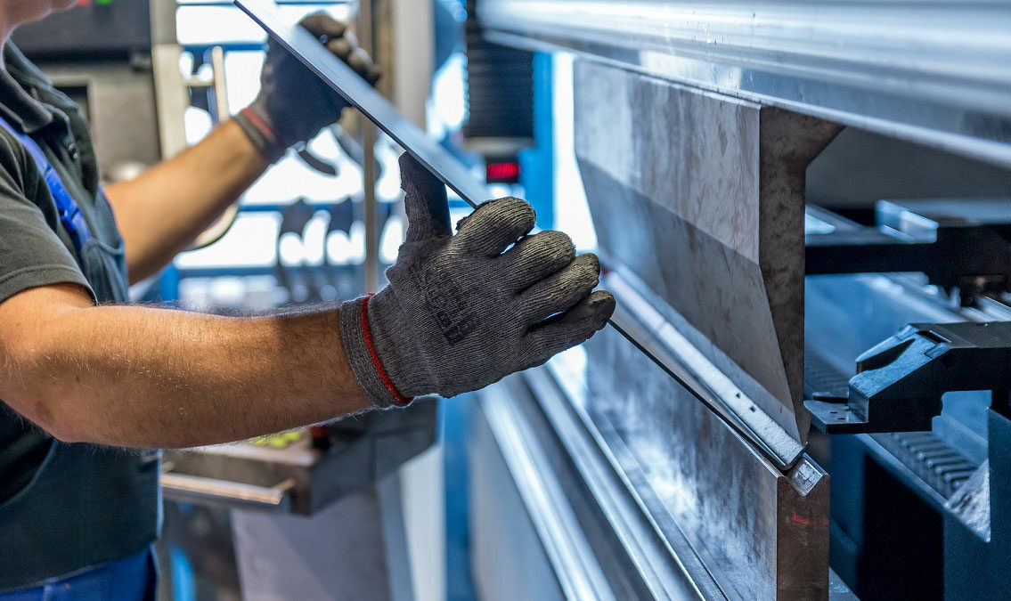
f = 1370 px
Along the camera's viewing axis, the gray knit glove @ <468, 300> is 97.6 cm out.
